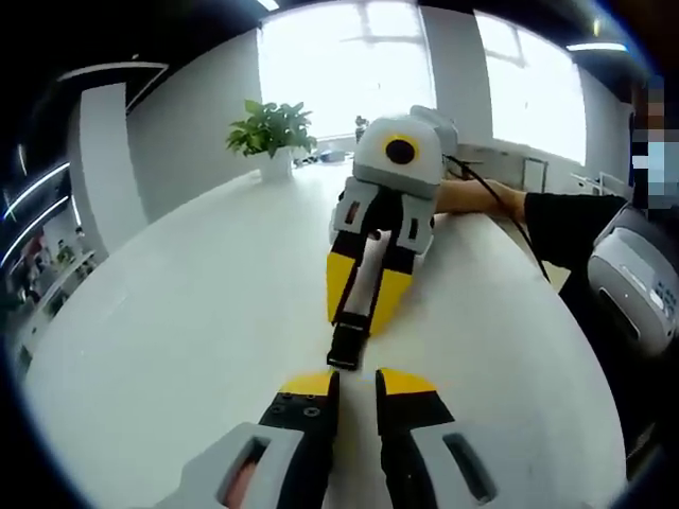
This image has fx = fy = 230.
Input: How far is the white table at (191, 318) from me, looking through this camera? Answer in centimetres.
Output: 18.0 centimetres
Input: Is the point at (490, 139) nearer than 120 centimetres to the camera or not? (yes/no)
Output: no
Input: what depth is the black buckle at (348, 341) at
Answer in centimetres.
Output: 13.5 centimetres
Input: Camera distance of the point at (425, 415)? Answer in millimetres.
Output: 65 millimetres
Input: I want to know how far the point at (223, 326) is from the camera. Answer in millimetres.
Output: 170 millimetres
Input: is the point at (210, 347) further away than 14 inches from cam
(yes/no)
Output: no
